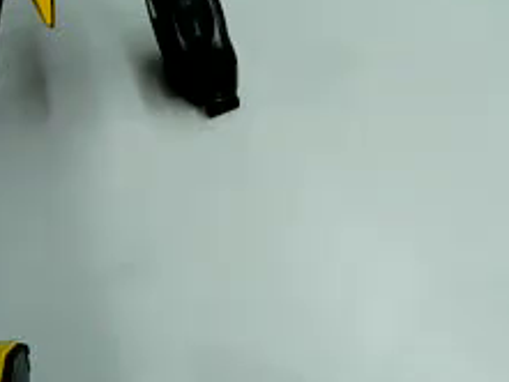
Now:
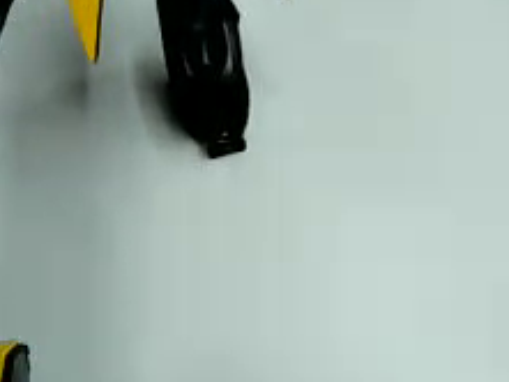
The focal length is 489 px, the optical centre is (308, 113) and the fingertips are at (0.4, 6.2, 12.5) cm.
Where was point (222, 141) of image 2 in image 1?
[218, 100]
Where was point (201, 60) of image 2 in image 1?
[193, 33]
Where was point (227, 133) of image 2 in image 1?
[221, 93]
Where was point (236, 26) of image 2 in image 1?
[217, 0]
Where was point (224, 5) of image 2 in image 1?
out of view
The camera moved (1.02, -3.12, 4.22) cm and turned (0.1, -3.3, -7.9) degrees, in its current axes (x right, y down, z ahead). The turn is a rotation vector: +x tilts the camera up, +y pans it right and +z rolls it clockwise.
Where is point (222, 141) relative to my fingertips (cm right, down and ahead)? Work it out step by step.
Match in image 1: (218, 100)
Lens distortion: small
Without the rotation = (218, 100) rotated by (-0.1, 3.3, 7.9) degrees = (249, 91)
Disparity in y = 91 − 141 = -50 px
Pixels from centre = 91 − 113 = -22 px
Depth = (focal length × move down − pixels from centre × move ahead) ÷ disparity = (489 × (-3.12) − (-22) × 4.22) ÷ (-50) = (-1525.68 − (-92.84)) ÷ (-50) = -1432.84 ÷ (-50) = 28.7 cm
Right of the camera = (x − centre x) × depth ÷ focal length = (222 − 308) × 28.7 ÷ 489 = -5.0 cm
Down from the camera = (y − centre y) × depth ÷ focal length = (141 − 113) × 28.7 ÷ 489 = 1.6 cm
Offset = (right, down, depth) − fingertips = (-5.0, 1.6, 28.7) − (0.4, 6.2, 12.5) = (-5.4, -4.6, 16.2) cm
Would closing now pinch that exact spot? no
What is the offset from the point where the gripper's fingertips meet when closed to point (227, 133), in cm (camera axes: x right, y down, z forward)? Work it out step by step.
Match in image 1: (221, 93)
Lens distortion: small
Without the rotation = (221, 93) rotated by (-0.1, 3.3, 7.9) degrees = (253, 84)
Disparity in y = 84 − 133 = -49 px
Pixels from centre = 84 − 113 = -29 px
Depth = (focal length × move down − pixels from centre × move ahead) ÷ disparity = (489 × (-3.12) − (-29) × 4.22) ÷ (-49) = (-1525.68 − (-122.38)) ÷ (-49) = -1403.3 ÷ (-49) = 28.6 cm
Right of the camera = (x − centre x) × depth ÷ focal length = (227 − 308) × 28.6 ÷ 489 = -4.7 cm
Down from the camera = (y − centre y) × depth ÷ focal length = (133 − 113) × 28.6 ÷ 489 = 1.2 cm
Offset = (right, down, depth) − fingertips = (-4.7, 1.2, 28.6) − (0.4, 6.2, 12.5) = (-5.1, -5.0, 16.1) cm
Would closing now pinch that exact spot? no
